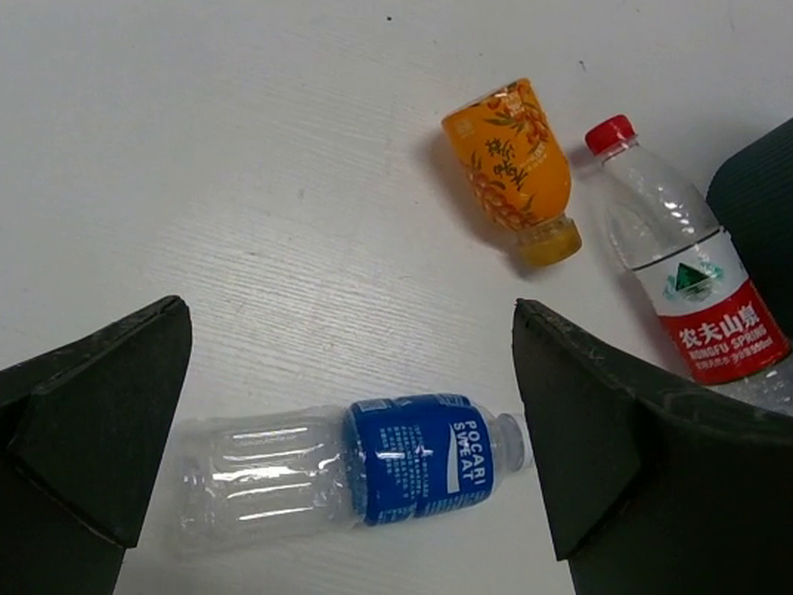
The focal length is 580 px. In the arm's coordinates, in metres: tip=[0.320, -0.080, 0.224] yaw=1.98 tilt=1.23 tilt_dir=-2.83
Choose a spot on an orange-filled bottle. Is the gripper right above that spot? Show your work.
Orange-filled bottle: pixel (501, 136)
Going straight down, the gripper lands at: (267, 388)
Offset right in the image ≈ 0.125 m
Offset up in the image ≈ 0.147 m
Image right, in the arm's axes = (cos(yaw), sin(yaw)) = (cos(1.98), sin(1.98)) = (-0.398, 0.917)
Image up, in the arm's axes = (-sin(yaw), cos(yaw)) = (-0.917, -0.398)
Move = offset right · image right + offset up · image up = 0.125 · (-0.398, 0.917) + 0.147 · (-0.917, -0.398) = (-0.185, 0.056) m
Goal = tip + move = (0.320, -0.080) + (-0.185, 0.056) = (0.135, -0.024) m
Length of the move = √((-0.185)² + 0.056²) = 0.193 m
Lined up (within 0.02 m)? 0.193 ≥ 0.02, so no
